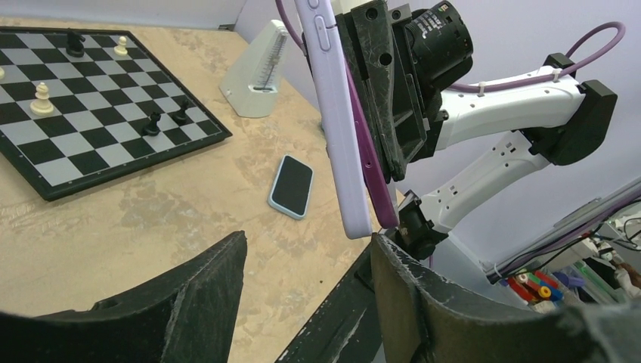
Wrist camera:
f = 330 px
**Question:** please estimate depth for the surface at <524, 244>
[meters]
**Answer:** about 0.799 meters

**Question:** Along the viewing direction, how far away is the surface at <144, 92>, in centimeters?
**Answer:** about 56.9 centimeters

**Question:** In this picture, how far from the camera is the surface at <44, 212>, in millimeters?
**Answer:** about 382 millimeters

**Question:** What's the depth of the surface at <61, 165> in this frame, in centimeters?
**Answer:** about 40.6 centimeters

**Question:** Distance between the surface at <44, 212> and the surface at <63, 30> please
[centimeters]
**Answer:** about 36.8 centimeters

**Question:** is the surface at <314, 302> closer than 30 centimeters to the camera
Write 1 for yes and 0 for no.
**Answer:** 0

